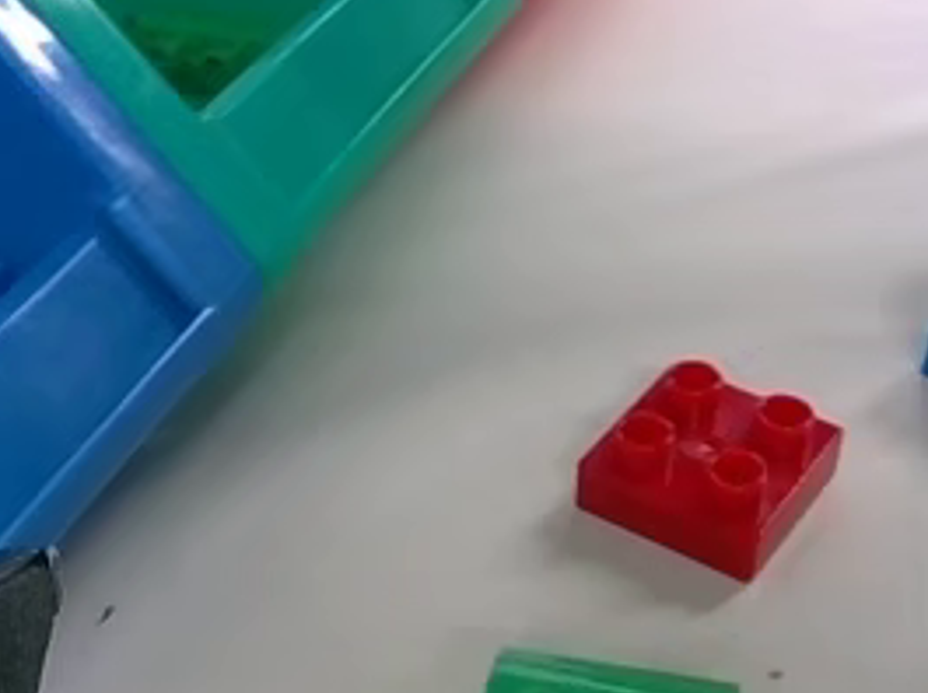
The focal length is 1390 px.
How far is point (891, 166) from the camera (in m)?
0.301
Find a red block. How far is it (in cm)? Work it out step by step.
Pixel: (705, 470)
Edge pixels: (618, 422), (807, 506)
Size in the image = √((807 − 618)² + (506 − 422)²) = 207 px
Physical size ≈ 3.2 cm
Depth = focal length × physical size ÷ size in the image = 1390 × 3.2 ÷ 207 = 21.5 cm
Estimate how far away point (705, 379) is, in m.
0.229
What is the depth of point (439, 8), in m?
0.270
